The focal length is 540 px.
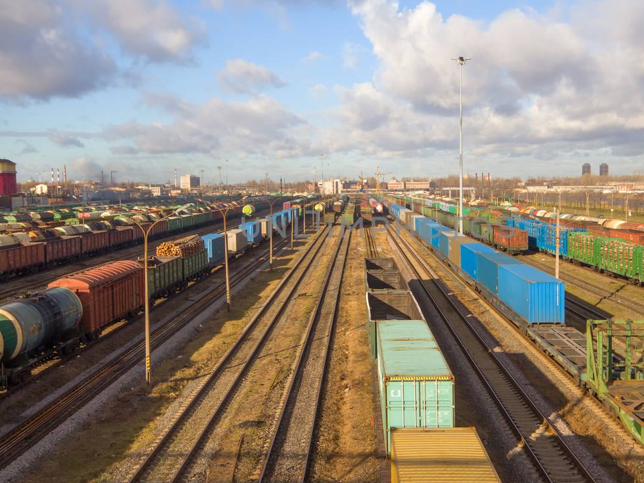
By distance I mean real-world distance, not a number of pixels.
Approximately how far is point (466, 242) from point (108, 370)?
94.0 ft

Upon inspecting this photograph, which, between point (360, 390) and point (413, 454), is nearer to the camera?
point (413, 454)

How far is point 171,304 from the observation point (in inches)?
1528

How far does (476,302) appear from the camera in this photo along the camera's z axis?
35.6 meters

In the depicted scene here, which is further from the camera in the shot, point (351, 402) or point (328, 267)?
point (328, 267)

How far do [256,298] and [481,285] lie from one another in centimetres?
1655

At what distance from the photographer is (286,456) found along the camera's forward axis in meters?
16.0

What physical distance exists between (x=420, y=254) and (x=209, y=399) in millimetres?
44723

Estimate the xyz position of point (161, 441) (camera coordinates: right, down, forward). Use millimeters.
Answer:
(-4860, 6131, 17279)

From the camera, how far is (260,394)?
69.9 feet

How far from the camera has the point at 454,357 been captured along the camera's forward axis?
24249 millimetres

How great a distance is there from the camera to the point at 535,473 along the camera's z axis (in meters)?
14.0

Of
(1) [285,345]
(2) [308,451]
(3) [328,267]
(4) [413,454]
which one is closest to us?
(4) [413,454]

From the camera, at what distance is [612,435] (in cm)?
1566

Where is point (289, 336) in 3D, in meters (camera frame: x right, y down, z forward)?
(-1.71, 5.20, 29.78)

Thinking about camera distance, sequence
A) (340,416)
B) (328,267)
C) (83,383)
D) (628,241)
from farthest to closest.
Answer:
(328,267) → (628,241) → (83,383) → (340,416)

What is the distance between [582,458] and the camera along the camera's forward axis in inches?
573

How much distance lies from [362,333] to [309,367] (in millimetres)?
6009

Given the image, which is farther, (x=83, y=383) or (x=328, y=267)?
(x=328, y=267)

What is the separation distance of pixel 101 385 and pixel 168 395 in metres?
2.90

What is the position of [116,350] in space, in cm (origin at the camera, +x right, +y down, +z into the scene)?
(-996, 536, 2766)

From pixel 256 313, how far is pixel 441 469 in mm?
25603

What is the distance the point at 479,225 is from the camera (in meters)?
62.6
